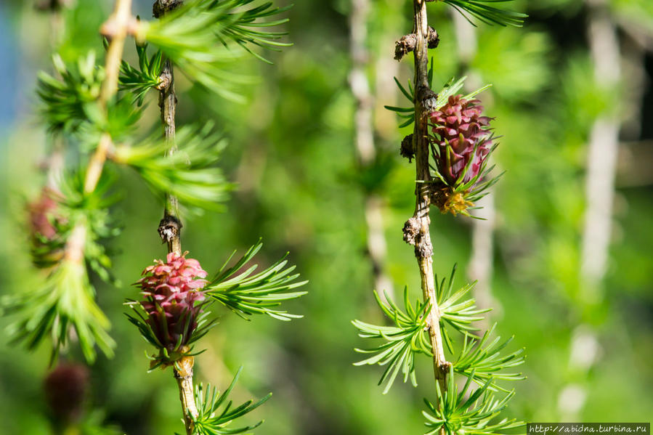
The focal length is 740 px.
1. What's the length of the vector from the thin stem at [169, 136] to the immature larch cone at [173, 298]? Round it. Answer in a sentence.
In the real scene, the thin stem at [169, 136] and the immature larch cone at [173, 298] are separated by 1 in, point to point.
